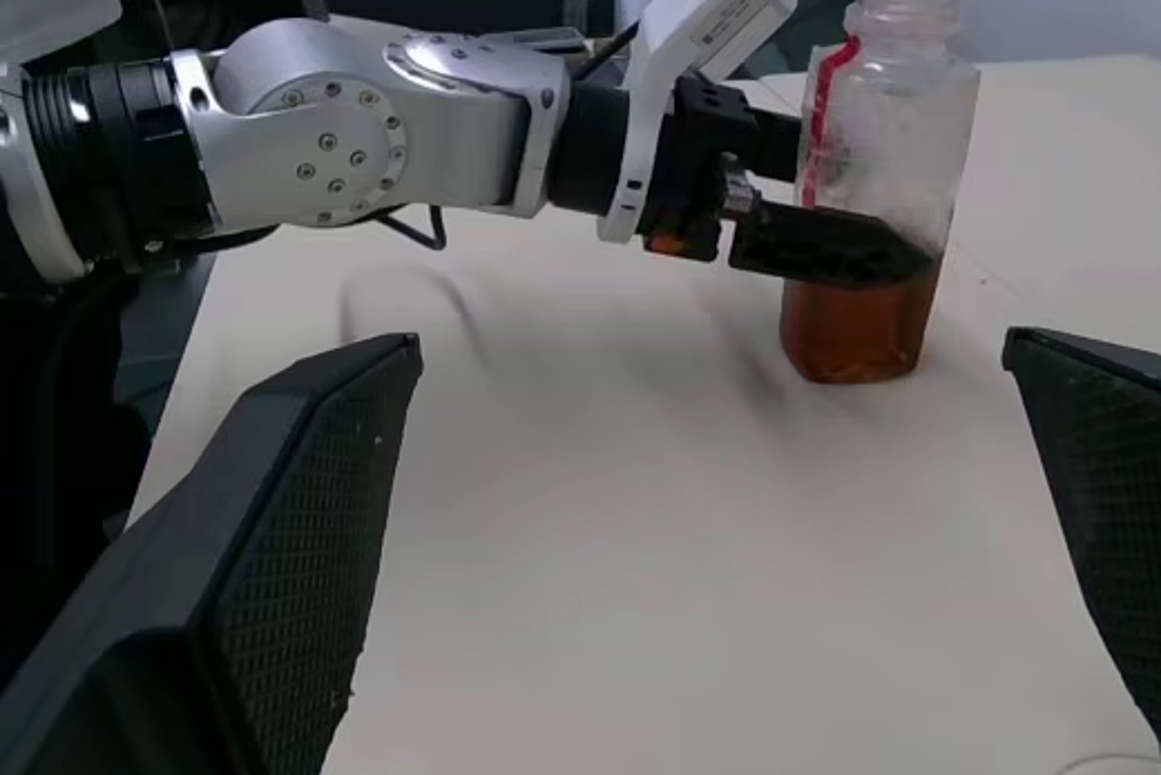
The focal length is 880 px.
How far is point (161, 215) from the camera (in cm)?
27.6
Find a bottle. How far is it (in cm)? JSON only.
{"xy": [889, 108], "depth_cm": 32.2}
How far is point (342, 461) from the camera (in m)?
0.078
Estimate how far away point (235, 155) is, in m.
0.272
